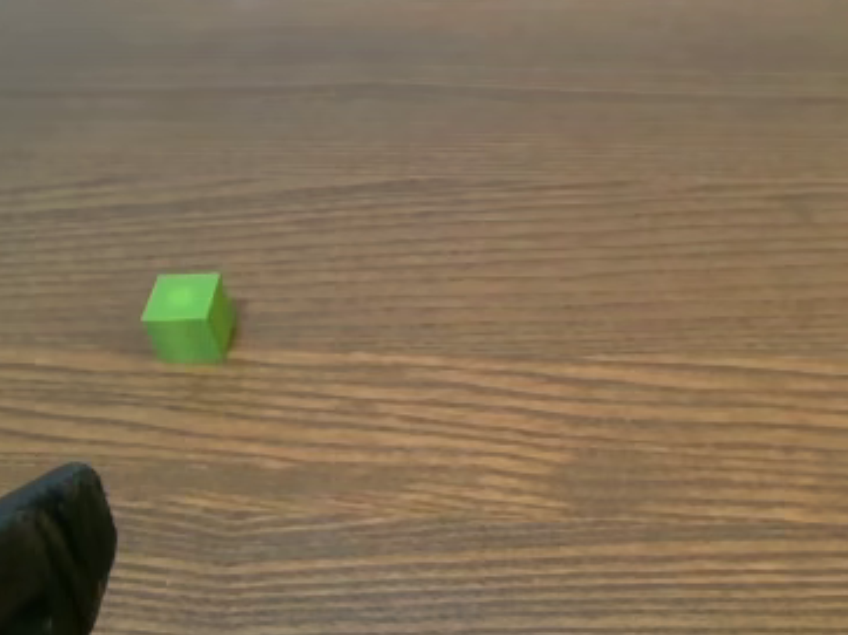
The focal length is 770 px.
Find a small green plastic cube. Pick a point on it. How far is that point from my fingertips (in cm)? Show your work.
Where the fingertips would meet: at (483, 513), depth ≈ 9.9 cm
Small green plastic cube: at (190, 312), depth ≈ 30.9 cm
Forward = object depth - fingertip depth = 30.9 - 9.9 = 21.0 cm
Right of the fingertips ≈ -11.7 cm
Down from the fingertips ≈ -1.6 cm
Total distance = √(forward² + right² + down²) = √(21.0² + (-11.7)² + (-1.6)²) = 24.1 cm
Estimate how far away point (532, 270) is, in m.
0.357
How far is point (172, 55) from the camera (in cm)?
52.0
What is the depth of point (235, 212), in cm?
39.4
